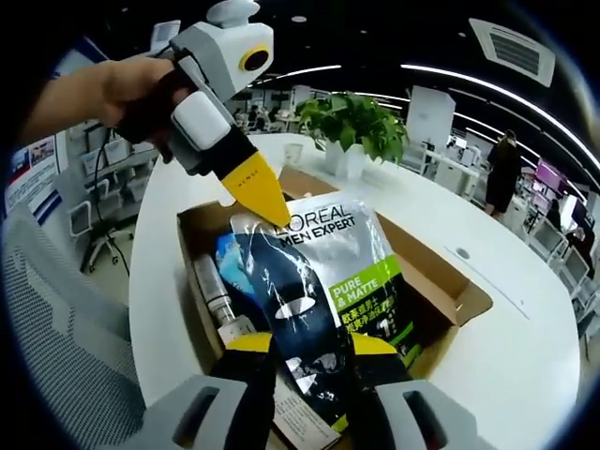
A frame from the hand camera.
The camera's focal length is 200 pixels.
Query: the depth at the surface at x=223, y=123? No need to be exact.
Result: About 8 centimeters from the camera.
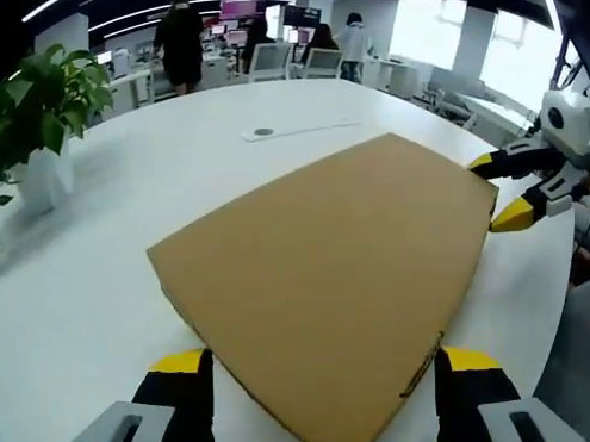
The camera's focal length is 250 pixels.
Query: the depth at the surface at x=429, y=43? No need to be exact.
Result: About 372 centimeters from the camera.
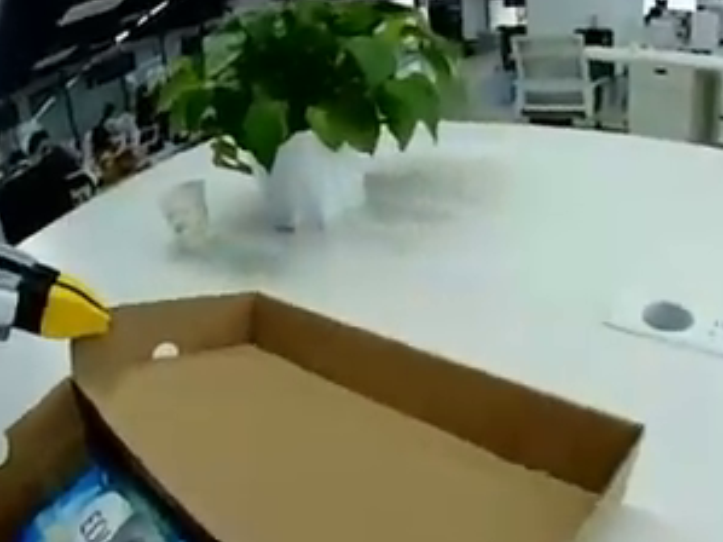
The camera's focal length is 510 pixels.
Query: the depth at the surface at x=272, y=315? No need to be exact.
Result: About 38 centimeters from the camera.
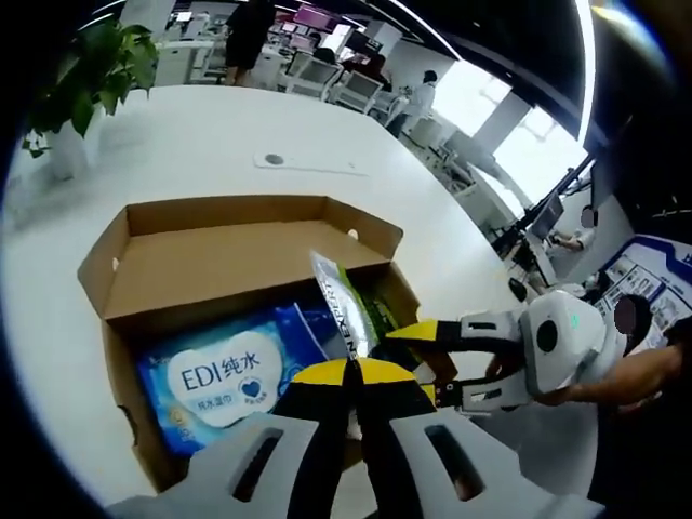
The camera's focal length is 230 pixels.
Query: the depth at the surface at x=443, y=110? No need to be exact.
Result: About 436 centimeters from the camera.
